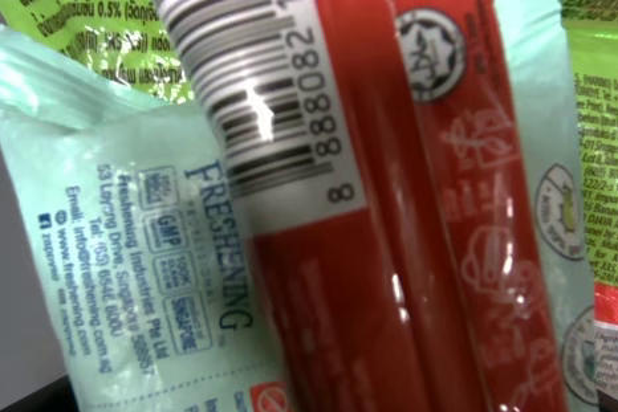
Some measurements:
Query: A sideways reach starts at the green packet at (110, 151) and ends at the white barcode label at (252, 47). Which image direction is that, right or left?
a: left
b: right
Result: b: right
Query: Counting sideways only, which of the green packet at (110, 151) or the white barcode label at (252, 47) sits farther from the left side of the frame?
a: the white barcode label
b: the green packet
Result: a: the white barcode label
